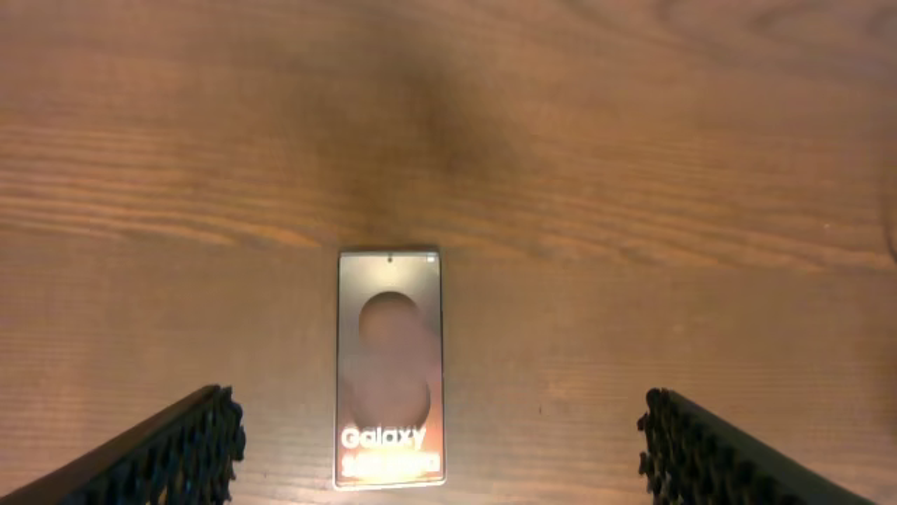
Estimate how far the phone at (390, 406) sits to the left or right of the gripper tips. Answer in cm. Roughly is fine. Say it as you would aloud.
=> Left by four centimetres
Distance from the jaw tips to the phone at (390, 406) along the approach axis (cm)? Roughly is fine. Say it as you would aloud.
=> Seventeen centimetres
